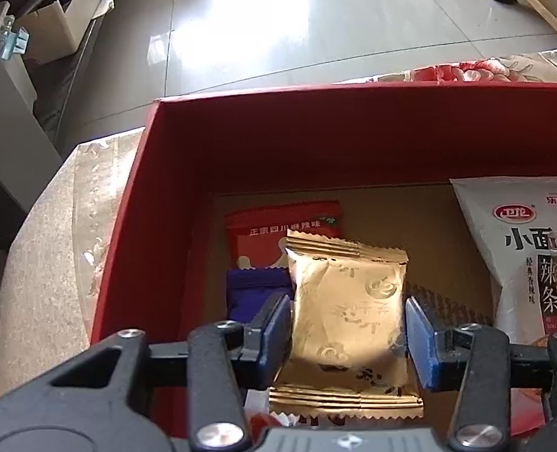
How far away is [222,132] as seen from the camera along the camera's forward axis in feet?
0.72

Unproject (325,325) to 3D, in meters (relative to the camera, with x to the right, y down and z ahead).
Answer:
(0.015, 0.033, 0.142)

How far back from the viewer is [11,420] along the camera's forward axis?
61 millimetres

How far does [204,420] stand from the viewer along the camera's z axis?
6.9 centimetres

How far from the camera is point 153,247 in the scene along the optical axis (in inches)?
7.61

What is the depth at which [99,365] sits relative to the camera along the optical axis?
86mm

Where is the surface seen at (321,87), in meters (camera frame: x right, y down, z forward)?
(0.019, -0.063, 0.195)

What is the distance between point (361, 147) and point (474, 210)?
0.215 ft

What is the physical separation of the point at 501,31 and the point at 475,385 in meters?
0.88

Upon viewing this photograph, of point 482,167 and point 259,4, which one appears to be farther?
point 259,4

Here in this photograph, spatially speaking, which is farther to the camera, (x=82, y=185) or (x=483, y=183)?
(x=82, y=185)

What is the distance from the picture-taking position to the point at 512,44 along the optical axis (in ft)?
2.32

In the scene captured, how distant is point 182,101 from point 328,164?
8.3cm

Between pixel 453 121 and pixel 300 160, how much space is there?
0.08 metres

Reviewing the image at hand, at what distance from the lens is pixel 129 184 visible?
181 millimetres

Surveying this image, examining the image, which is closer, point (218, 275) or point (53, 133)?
point (218, 275)

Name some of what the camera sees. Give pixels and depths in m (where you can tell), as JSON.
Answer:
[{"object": "gold foil packet", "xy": [345, 313], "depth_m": 0.143}, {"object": "small red packet", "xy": [280, 224]}, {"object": "small dark blue wrapper", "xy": [250, 286], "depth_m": 0.201}, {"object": "white pouch", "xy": [517, 241], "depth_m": 0.179}, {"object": "red cardboard box", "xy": [405, 123], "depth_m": 0.206}]

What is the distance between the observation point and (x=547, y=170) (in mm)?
216
